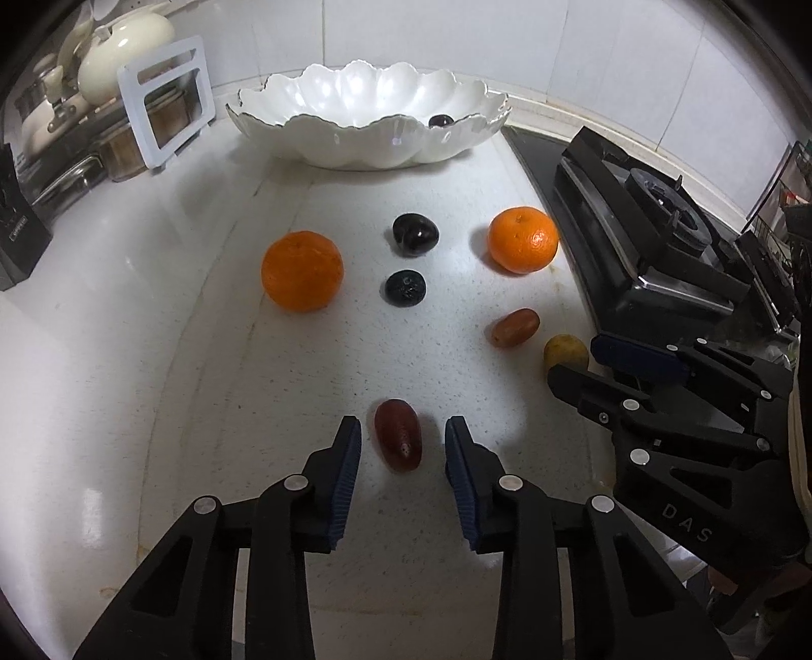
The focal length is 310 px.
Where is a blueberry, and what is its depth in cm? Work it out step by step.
Position in the image: (404, 290)
Opposite edges: (384, 288), (426, 288)
Span in the image = 426 − 384 = 42 px
Real span ≈ 2.3 cm
Distance from the camera = focal length × real span / span in the image = 310 × 2.3 / 42 = 17.0 cm
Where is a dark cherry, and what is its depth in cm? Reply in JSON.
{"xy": [415, 232], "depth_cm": 17.9}
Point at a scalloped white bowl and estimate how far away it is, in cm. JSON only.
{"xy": [359, 115], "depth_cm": 30.9}
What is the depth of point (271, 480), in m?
0.124
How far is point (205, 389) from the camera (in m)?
0.142
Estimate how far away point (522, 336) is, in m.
0.160
